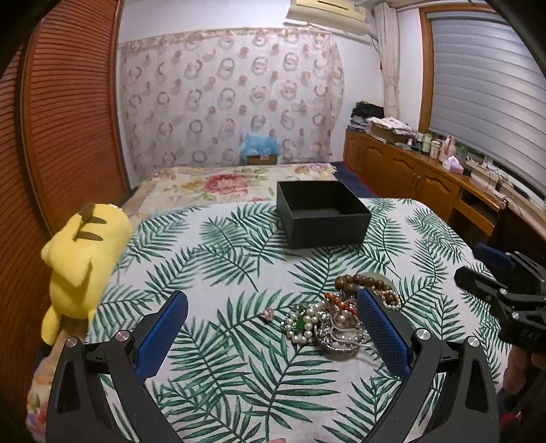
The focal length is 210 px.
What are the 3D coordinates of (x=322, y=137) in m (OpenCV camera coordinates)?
(0.537, -1.029, 2.066)

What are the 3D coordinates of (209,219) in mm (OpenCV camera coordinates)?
(-117, -23, 373)

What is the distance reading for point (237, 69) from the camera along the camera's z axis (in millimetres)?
1547

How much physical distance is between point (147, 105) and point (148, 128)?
25.4cm

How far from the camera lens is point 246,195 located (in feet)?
3.58

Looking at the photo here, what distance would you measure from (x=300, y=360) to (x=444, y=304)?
8.82 inches

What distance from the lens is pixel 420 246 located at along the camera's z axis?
317mm

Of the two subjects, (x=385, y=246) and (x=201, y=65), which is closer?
(x=385, y=246)

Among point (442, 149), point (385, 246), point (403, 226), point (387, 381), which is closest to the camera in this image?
point (387, 381)

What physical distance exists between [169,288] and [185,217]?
17.1 cm

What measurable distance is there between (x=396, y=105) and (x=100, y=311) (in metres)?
2.50

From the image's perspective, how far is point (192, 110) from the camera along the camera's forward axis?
5.527ft

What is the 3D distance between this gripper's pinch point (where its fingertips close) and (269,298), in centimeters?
11.8

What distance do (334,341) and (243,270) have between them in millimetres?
148

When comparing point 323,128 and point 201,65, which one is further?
point 323,128

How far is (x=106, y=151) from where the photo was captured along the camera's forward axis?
0.82 metres

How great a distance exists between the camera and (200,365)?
6.56 inches

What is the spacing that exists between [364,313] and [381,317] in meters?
0.02

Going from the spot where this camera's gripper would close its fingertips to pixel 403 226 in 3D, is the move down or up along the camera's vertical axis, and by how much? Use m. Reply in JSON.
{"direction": "up", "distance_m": 0.046}

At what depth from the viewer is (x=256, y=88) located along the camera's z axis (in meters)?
1.70

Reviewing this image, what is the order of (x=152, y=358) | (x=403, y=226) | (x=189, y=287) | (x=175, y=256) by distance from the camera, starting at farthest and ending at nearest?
1. (x=403, y=226)
2. (x=175, y=256)
3. (x=189, y=287)
4. (x=152, y=358)

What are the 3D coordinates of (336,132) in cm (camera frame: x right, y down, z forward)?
(71.3, -112.5, 209.1)

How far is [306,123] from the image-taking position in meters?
1.97

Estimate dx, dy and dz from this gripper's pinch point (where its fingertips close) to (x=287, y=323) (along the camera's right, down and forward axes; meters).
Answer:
(0.016, 0.064, 0.080)

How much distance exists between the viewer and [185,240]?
32.4 cm

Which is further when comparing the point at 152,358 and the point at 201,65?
the point at 201,65

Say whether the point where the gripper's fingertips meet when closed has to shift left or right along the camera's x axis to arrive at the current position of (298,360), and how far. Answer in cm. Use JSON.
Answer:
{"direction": "right", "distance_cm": 2.5}
